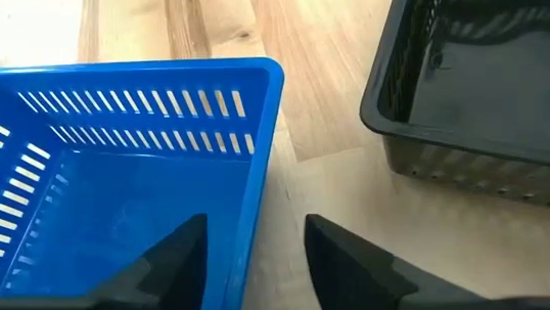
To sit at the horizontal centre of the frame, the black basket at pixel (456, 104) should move left.
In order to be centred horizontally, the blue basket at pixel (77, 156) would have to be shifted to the right.
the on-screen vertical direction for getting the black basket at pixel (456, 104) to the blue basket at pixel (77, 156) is down
